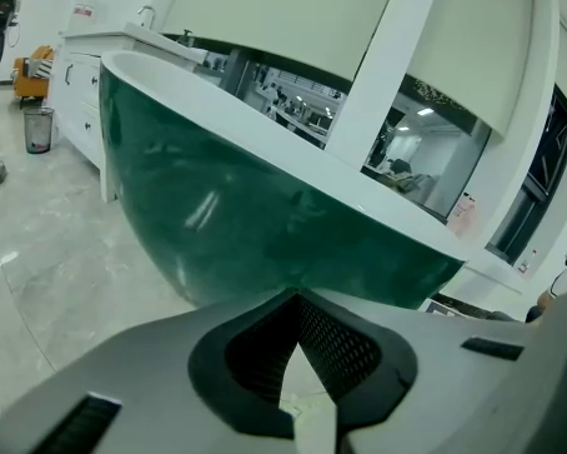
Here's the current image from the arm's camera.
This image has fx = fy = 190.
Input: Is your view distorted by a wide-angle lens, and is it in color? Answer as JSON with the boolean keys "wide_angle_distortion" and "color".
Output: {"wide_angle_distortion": true, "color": true}
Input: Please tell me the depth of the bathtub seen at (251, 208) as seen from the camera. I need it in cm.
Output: 29.4
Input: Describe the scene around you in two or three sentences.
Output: A large tub with a green outside and a white rim stands on a pale tiled floor, beyond the gripper at the bottom of the view. Behind it are windows with pale blinds partly lowered, and a white cabinet with drawers stands to the left. A waste bin and an orange piece of furniture are farther back on the left.
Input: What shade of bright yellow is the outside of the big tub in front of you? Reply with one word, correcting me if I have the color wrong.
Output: Green
